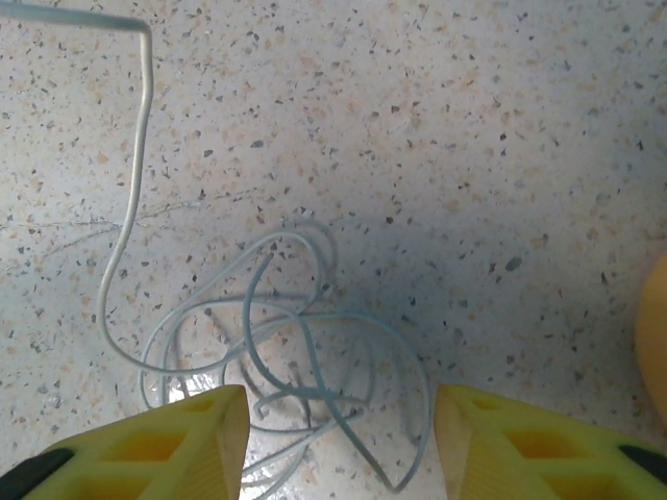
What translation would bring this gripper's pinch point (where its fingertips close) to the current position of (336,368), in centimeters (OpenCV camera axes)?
(-0.1, 0.2, 3.9)

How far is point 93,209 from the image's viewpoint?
15.2 centimetres

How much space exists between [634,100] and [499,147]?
4.3 centimetres

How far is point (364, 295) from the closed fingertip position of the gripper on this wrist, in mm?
46

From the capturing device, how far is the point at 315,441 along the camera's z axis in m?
0.131

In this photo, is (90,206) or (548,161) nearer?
(548,161)

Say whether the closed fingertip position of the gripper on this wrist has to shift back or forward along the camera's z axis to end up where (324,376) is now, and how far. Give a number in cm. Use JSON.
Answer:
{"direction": "forward", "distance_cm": 3.9}

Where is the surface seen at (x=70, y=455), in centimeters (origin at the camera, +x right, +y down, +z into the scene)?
(-4.2, 3.2, 6.3)

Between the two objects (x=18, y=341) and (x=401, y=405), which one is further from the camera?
(x=18, y=341)

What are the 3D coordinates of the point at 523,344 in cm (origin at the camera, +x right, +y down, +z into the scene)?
(5.8, 2.8, 12.4)

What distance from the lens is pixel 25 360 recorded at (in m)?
0.150

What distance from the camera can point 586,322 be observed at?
12.2cm

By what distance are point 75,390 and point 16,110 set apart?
0.113 meters

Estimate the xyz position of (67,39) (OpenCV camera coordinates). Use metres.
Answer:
(-0.107, -0.086, 0.162)

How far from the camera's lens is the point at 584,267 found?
12.4 centimetres

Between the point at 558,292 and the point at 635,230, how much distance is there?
3.0 cm

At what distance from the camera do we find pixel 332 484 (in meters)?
0.129

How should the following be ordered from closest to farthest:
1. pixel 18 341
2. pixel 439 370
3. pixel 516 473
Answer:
pixel 516 473
pixel 439 370
pixel 18 341

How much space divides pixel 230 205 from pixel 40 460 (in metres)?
0.095

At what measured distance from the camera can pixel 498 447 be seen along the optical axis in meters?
0.064

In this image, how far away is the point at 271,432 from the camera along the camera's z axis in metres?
0.133

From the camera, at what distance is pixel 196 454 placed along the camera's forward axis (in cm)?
6.4

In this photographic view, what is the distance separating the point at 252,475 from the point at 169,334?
0.180ft

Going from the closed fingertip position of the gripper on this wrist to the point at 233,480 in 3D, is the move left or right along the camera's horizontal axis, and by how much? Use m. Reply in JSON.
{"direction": "left", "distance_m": 0.022}

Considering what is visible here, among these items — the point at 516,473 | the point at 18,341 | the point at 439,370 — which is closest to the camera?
the point at 516,473

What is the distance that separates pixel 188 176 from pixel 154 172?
0.045ft
